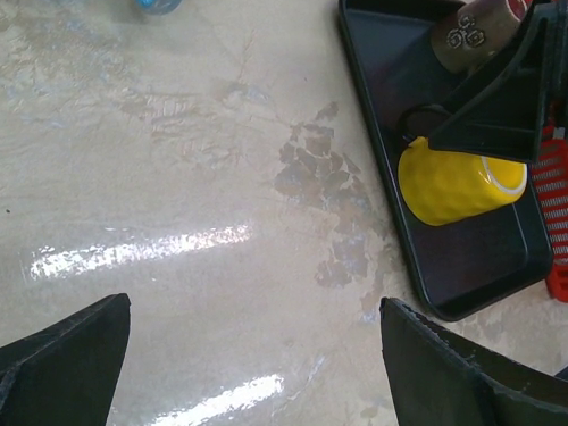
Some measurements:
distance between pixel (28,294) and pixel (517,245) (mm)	508
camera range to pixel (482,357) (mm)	92
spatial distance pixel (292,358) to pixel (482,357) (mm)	256
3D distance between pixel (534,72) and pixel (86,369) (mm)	310
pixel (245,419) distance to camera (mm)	301
